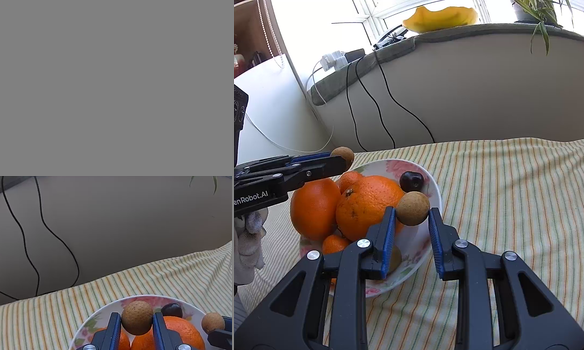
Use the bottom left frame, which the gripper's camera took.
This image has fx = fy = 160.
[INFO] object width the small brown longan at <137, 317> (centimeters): 2
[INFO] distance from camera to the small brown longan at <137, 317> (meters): 0.11
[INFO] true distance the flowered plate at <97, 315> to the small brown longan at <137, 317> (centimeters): 8
